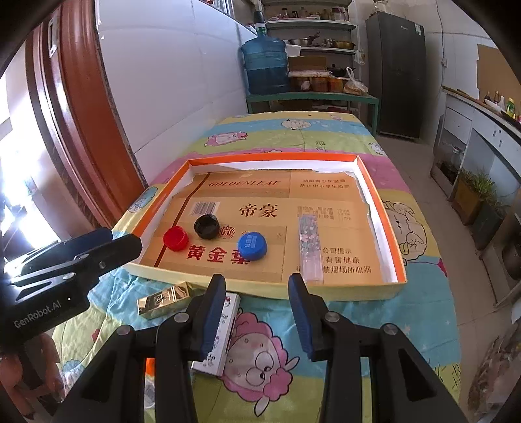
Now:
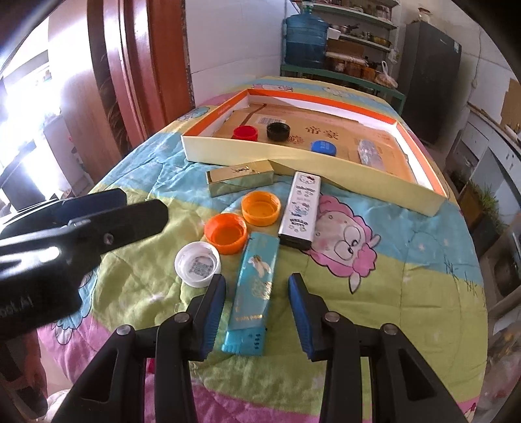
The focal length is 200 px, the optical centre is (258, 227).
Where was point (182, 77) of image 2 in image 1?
[125, 161]
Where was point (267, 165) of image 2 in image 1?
[185, 289]
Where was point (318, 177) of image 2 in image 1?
[235, 296]
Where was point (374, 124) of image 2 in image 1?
[331, 167]
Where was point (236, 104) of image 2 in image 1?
[175, 187]
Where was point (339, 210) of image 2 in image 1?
[257, 331]
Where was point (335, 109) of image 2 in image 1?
[283, 162]
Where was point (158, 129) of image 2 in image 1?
[116, 219]
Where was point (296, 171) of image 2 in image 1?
hidden
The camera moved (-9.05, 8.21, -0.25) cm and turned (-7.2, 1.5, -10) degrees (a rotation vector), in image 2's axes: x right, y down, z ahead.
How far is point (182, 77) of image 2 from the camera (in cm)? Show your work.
Match in image 1: (125, 161)
Lens distortion: too large to triangulate
Depth ~ 28.6 cm
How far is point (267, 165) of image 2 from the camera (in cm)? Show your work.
Match in image 1: (185, 289)
Lens distortion: too large to triangulate
Depth ~ 17.9 cm
